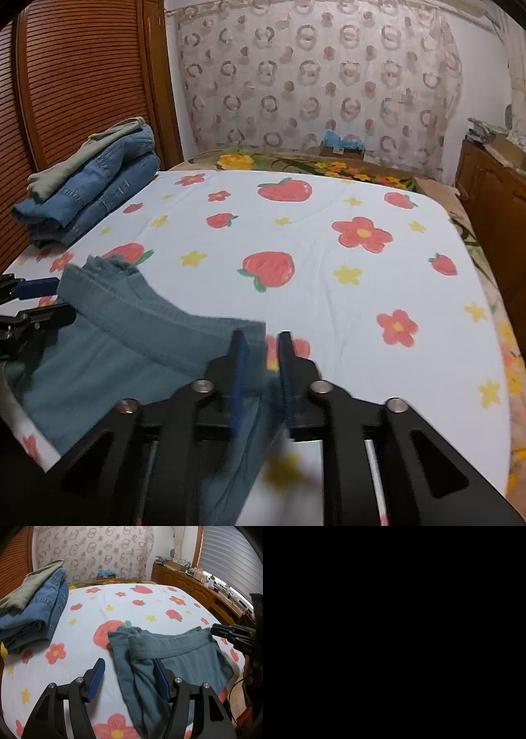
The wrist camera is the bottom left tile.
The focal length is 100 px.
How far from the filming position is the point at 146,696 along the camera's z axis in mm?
93

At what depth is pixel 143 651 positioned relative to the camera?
114mm

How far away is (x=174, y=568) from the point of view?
1382 mm

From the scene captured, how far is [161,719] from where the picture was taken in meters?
0.08

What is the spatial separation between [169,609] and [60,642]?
0.28 m

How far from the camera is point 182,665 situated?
0.13 meters

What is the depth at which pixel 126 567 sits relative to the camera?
168.3cm

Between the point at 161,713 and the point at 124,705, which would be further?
the point at 124,705

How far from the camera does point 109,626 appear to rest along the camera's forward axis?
0.20m

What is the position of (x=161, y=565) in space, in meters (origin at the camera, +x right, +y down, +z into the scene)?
(0.652, -1.420, 1.617)

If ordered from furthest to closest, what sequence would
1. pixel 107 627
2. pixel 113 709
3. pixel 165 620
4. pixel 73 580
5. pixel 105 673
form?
pixel 73 580 > pixel 165 620 > pixel 107 627 > pixel 105 673 > pixel 113 709

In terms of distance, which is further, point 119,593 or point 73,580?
point 73,580

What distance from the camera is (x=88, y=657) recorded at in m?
0.15

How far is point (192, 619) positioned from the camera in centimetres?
24.6

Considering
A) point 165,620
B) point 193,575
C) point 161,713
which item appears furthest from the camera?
point 193,575

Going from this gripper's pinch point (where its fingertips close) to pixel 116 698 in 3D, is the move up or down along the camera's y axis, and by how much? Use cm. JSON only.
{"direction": "down", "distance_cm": 4.3}

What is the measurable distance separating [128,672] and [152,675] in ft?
0.10

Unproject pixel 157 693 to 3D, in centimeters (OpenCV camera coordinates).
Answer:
(2.9, 6.0, 9.3)

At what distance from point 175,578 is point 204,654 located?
172.1 cm

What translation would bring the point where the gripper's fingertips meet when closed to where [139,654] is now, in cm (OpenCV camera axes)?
(1.1, -1.5, -1.8)

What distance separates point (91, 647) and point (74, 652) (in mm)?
31

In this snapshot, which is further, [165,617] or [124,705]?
[165,617]

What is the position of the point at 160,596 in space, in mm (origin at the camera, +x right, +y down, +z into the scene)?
(105, -136, 318)

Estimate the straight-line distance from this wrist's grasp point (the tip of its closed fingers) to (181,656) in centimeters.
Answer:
8.0

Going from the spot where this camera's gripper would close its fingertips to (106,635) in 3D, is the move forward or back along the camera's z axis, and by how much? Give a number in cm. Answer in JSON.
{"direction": "forward", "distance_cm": 5.0}

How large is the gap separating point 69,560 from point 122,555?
100.3 centimetres

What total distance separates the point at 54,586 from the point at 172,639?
0.27 metres
